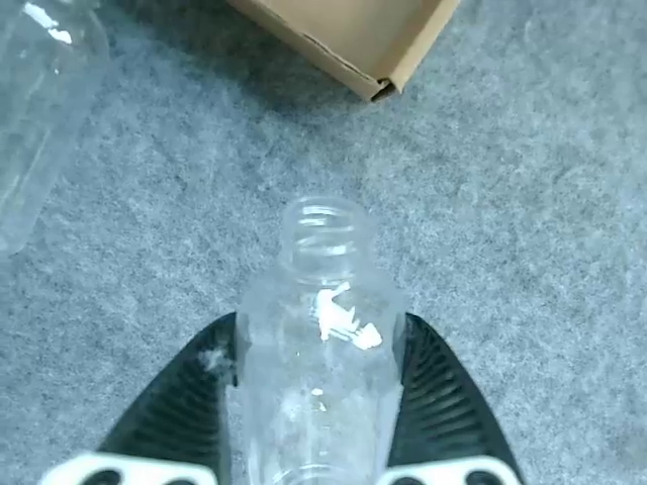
depth reading for the point at (559, 398)	9 inches.
the point at (589, 130) camera range	8 inches.
deeper of the point at (265, 368) and the point at (127, 312)	The point at (127, 312).
lens-to-point at (43, 418) distance	8 inches.
